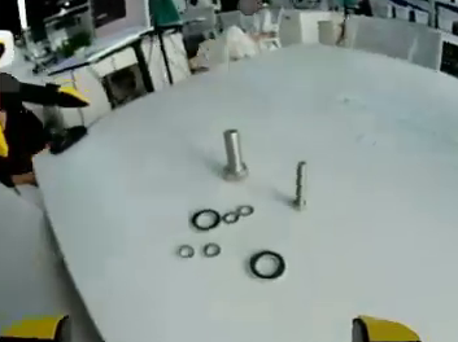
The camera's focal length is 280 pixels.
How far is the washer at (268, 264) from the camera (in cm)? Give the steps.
Real size ≈ 3.4 cm
Edges: (249, 264), (284, 264)
Size in the image = 284 - 249 = 35 px
Depth = focal length · real size / size in the image = 280 · 3.4 / 35 = 27.2 cm
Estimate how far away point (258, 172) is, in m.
0.360
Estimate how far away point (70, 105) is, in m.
0.347
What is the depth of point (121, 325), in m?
0.228
